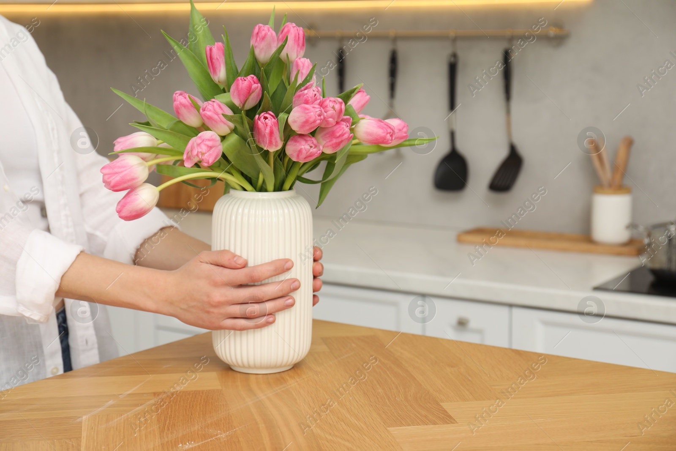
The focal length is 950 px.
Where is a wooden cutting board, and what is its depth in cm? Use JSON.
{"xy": [547, 241], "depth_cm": 211.6}
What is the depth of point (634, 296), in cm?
173.7
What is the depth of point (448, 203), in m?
2.346
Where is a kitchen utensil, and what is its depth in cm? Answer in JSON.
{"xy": [513, 155], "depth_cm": 223.9}
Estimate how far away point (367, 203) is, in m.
2.437
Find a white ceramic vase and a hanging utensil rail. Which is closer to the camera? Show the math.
White ceramic vase: pixel (264, 244), depth ≈ 130.5 cm
Hanging utensil rail: pixel (437, 32), depth ≈ 229.0 cm
Compare the depths: 130.5 < 229.0
Closer: white ceramic vase
